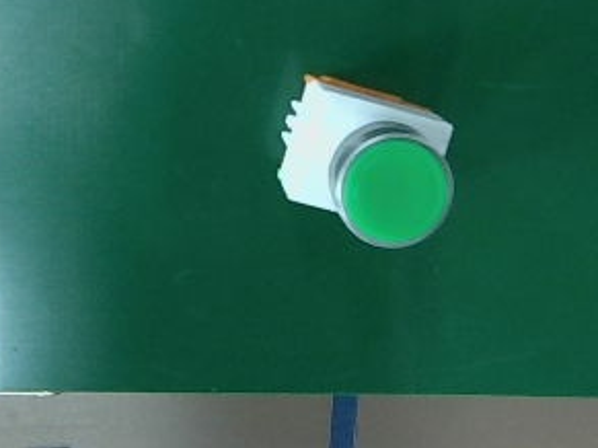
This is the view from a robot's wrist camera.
Looking through the camera, the point at (35,5) is about 254 mm away.
The point at (99,210) appears at a camera distance of 273 mm.
From the look of it, the point at (313,333) is 290 mm from the camera.
Measured point to point, the point at (99,210) and the point at (188,233) are 26 mm apart.
The depth of the point at (9,64) is 258 mm.
The distance between the lens and the point at (151,85) is 265 mm.
Measured from the camera, the point at (188,233) is 278 mm away.
The distance between the lens and the point at (165,259) is 279 mm.
